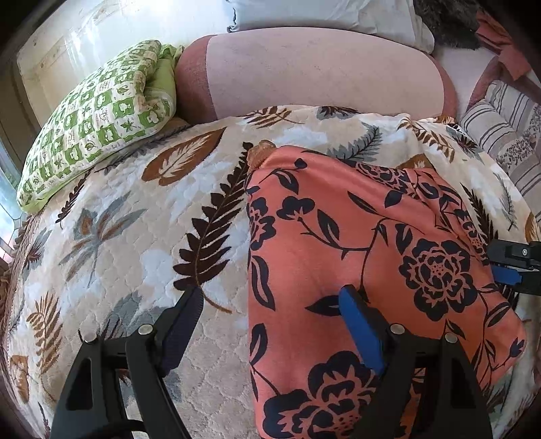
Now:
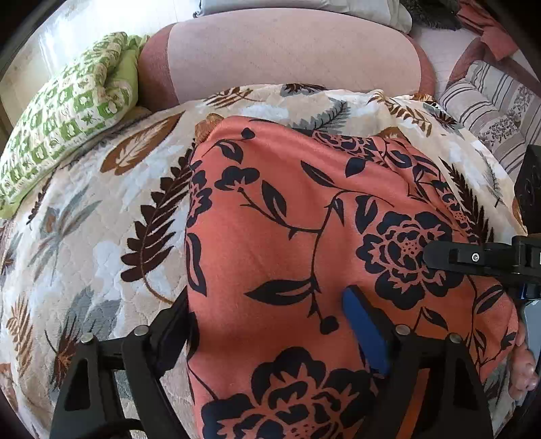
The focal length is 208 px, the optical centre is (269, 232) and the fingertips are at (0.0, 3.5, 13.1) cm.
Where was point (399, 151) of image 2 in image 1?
[428, 183]
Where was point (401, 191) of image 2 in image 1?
[429, 222]
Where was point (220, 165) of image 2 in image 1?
[279, 194]
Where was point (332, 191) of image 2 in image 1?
[375, 218]
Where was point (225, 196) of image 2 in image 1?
[287, 224]
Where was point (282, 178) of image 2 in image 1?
[333, 206]
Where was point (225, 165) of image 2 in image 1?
[284, 195]
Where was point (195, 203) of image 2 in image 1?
[259, 229]
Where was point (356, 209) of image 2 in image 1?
[396, 234]
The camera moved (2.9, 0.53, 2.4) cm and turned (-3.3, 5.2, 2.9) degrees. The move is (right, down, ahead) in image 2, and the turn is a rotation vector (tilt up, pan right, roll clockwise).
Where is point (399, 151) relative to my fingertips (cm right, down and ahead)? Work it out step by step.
Same point in image 1: (428, 183)
Lens distortion: too large to triangulate
Depth ≈ 15.1 cm
Right of the camera ≈ 11.8 cm
Down from the camera ≈ -7.3 cm
Offset = (right, down, depth) - fingertips = (11.8, -7.3, 15.1) - (0.0, 3.5, 13.1) = (11.8, -10.8, 2.0) cm
Is that point where the fingertips would close? no
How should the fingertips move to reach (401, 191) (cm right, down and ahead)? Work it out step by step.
Same point in image 1: (429, 222)
Lens distortion: too large to triangulate
Depth ≈ 13.0 cm
Right of the camera ≈ 9.8 cm
Down from the camera ≈ -3.0 cm
Offset = (right, down, depth) - fingertips = (9.8, -3.0, 13.0) - (0.0, 3.5, 13.1) = (9.8, -6.5, -0.1) cm
Is that point where the fingertips would close? no
